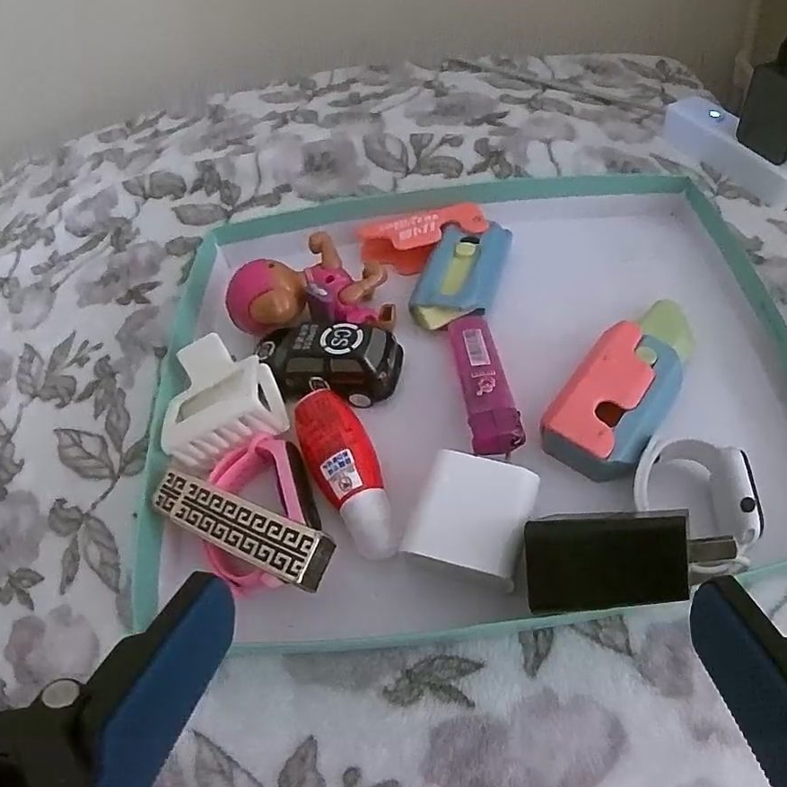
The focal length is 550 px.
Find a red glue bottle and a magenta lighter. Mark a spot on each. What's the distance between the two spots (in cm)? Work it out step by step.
Red glue bottle: at (340, 457), depth ≈ 21.3 cm
Magenta lighter: at (494, 424), depth ≈ 21.0 cm
Difference across the image ≈ 6.1 cm
Depth difference = 21.3 - 21.0 = 0.3 cm
Straight-line distance = sqrt(difference across the image^2 + depth difference^2) = sqrt(6.1^2 + 0.3^2) = 6.1 cm
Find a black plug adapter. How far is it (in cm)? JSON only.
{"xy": [784, 96], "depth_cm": 26.7}
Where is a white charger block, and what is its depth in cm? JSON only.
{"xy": [475, 505], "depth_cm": 19.2}
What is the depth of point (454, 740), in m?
0.172
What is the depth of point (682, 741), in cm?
16.4
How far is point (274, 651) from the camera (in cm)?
17.5
